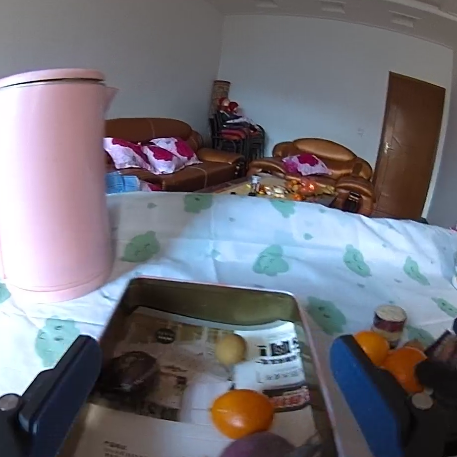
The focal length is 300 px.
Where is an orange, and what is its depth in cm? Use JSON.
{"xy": [240, 413], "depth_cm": 16.2}
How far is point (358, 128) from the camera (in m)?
3.61
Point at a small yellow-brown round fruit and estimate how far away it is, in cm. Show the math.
Pixel: (232, 348)
Endpoints: (215, 347), (246, 351)
Size in pixels = sqrt((246 - 215)^2 + (351 - 347)^2) = 31 px
Actual size: about 2.5 cm
Depth = focal length * actual size / size in pixels = 300 * 2.5 / 31 = 24.2 cm
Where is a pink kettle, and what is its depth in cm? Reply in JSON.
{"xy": [44, 118], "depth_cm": 21.4}
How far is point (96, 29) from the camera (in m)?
2.15
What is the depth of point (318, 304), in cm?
32.9
